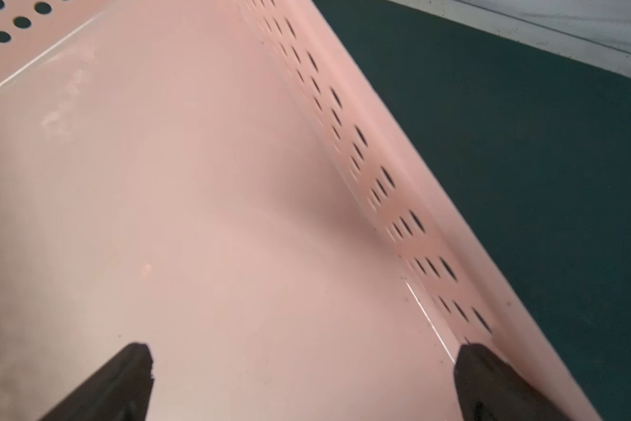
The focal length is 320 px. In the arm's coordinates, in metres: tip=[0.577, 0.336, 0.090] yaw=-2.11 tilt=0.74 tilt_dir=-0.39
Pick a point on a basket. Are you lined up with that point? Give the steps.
Basket: at (126, 160)
Spot straight below the gripper: (313, 331)
Gap right in the image ~ -0.111 m
Gap up in the image ~ 0.084 m
Image right, in the arm's axes = (cos(yaw), sin(yaw)) = (cos(-2.11), sin(-2.11)) = (-0.513, -0.858)
Image up, in the arm's axes = (-sin(yaw), cos(yaw)) = (0.858, -0.513)
Move = gap right * image right + gap up * image up = -0.111 * (-0.513, -0.858) + 0.084 * (0.858, -0.513) = (0.129, 0.052) m
New position = tip + move = (0.577, 0.336) + (0.129, 0.052) = (0.706, 0.388) m
Length of the move = sqrt(0.129**2 + 0.052**2) = 0.139 m
Lined up (within 0.02 m)? 0.139 >= 0.02, so no
